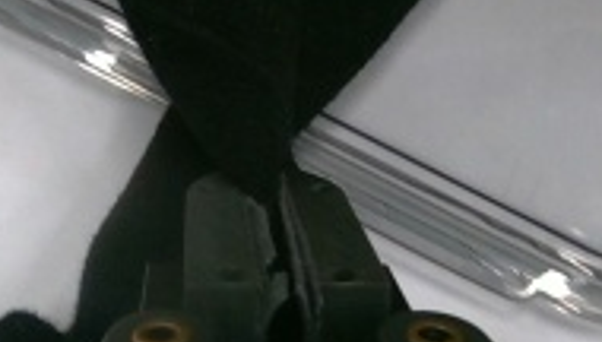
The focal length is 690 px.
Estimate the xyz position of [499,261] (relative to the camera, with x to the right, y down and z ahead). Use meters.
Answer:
(0.036, 0.017, 0.134)

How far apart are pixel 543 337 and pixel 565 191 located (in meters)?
0.030

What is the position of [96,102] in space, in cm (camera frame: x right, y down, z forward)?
(-3.9, -1.3, 12.6)

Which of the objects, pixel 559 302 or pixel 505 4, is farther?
pixel 505 4

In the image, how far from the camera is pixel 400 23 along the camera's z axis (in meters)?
0.149

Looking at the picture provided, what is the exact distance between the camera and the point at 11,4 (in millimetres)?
128

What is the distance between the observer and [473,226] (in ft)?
0.443

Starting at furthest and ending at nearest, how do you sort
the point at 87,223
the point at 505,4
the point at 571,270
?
the point at 505,4 → the point at 571,270 → the point at 87,223

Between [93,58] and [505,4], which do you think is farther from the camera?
[505,4]

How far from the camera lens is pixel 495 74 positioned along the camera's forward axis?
15.2cm

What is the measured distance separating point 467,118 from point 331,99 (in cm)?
3.0

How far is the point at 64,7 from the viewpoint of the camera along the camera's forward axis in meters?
0.131

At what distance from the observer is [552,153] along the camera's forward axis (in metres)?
0.148

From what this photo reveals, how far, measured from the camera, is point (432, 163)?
13.8 cm

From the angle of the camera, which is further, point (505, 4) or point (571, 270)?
point (505, 4)

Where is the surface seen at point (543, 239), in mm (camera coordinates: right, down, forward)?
(45, 13, 137)

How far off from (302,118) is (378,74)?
0.026m

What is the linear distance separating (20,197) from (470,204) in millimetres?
83

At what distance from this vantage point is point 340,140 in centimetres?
13.4

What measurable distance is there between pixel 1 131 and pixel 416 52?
0.085 metres

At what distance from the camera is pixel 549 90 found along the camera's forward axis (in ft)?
0.508

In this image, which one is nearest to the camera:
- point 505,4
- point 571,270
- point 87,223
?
point 87,223

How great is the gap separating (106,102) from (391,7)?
59 millimetres
